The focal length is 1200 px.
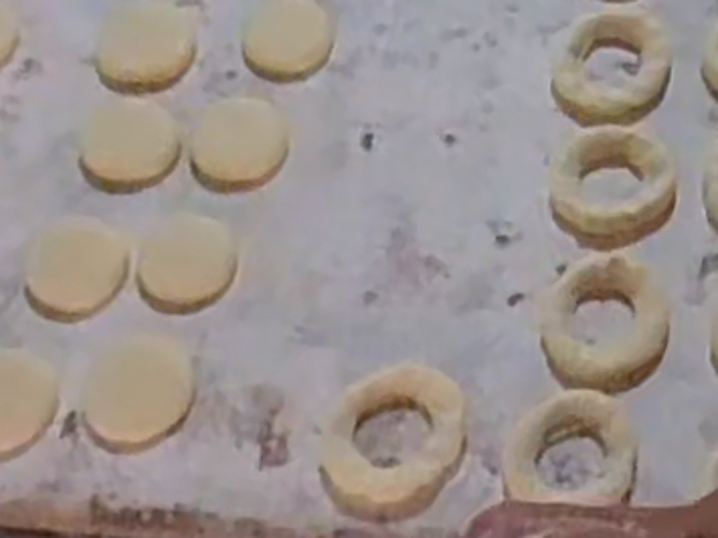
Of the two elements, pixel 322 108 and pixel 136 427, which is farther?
pixel 322 108

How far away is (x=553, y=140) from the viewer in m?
0.639

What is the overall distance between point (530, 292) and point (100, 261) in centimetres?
22.0

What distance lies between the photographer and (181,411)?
0.611 meters

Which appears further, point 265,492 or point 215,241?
point 215,241

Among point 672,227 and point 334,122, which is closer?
point 672,227

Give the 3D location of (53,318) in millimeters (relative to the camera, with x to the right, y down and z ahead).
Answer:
(-146, 26, 649)

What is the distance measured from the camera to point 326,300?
0.628m

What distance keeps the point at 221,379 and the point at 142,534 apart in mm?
81

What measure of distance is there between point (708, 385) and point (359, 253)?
0.193m

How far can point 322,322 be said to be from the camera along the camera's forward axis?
0.622 metres

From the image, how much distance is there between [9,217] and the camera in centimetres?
68.5

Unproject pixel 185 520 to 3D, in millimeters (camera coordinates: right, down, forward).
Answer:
(-78, 118, 587)

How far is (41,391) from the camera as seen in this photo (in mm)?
626

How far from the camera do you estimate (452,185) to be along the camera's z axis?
25.39 inches

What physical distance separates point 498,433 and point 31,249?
26.3 centimetres

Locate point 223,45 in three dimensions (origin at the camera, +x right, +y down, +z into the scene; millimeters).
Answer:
(-71, -124, 717)

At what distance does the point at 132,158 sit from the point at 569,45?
24.3 centimetres

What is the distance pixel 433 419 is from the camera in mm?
575

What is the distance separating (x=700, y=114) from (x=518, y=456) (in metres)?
0.222

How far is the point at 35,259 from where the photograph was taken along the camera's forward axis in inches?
26.22
